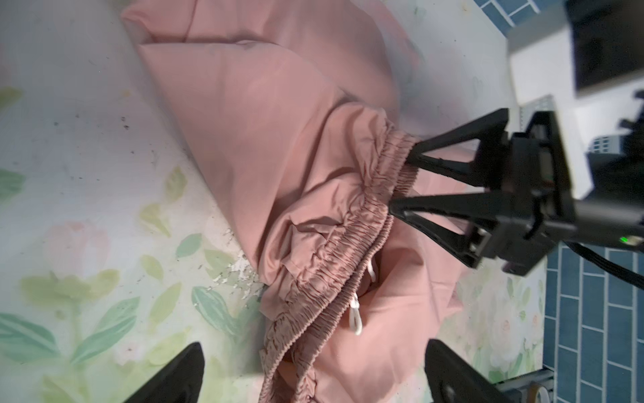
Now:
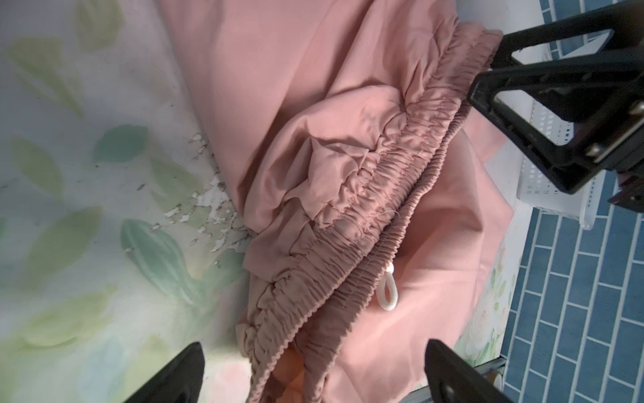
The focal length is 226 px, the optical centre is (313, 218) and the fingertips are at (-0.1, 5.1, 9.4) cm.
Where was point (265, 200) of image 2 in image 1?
[269, 266]
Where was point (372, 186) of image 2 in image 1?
[336, 253]
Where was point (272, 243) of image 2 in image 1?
[276, 293]
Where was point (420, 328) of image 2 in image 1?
[394, 341]
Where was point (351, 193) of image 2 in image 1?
[320, 260]
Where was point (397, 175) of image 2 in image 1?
[356, 242]
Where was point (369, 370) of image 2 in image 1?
[362, 377]
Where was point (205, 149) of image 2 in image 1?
[233, 236]
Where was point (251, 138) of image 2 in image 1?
[256, 230]
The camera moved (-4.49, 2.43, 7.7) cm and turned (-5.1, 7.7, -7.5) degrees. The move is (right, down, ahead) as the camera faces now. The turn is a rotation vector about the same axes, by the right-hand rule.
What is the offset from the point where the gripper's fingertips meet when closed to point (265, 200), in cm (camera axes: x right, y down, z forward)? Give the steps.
Same point in image 1: (269, 266)
Lens distortion: small, but non-square pixels can throw off triangulation
Depth by eye ≈ 12.9 cm
Right of the camera = (x - centre x) × depth / focal length = (265 - 313) × 12.9 / 226 = -2.7 cm
Down from the camera = (y - centre y) × depth / focal length = (200 - 218) × 12.9 / 226 = -1.0 cm
Offset = (right, down, depth) - fingertips = (-2.7, -1.0, 12.9) - (-0.1, 5.1, 9.4) = (-2.6, -6.1, 3.5) cm
Would the fingertips close on that exact spot? no
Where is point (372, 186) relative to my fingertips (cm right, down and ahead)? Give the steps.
Same point in image 1: (336, 253)
Lens distortion: small
With the camera's turn undone = (336, 253) rotated by (5.1, -7.7, 7.5) degrees = (302, 233)
Shift in x = 302 - 372 = -70 px
Pixels from centre = 302 - 313 = -11 px
Depth = (focal length × move right - pixels from centre × move ahead) / shift = (226 × (-4.49) - (-11) × 7.7) / (-70) = (-1014.74 - (-84.7)) / (-70) = -930.04 / (-70) = 13.3 cm
Right of the camera = (x - centre x) × depth / focal length = (372 - 313) × 13.3 / 226 = 3.5 cm
Down from the camera = (y - centre y) × depth / focal length = (186 - 218) × 13.3 / 226 = -1.9 cm
Offset = (right, down, depth) - fingertips = (3.5, -1.9, 13.3) - (-0.1, 5.1, 9.4) = (3.6, -7.0, 3.9) cm
Would the fingertips close on that exact spot? no
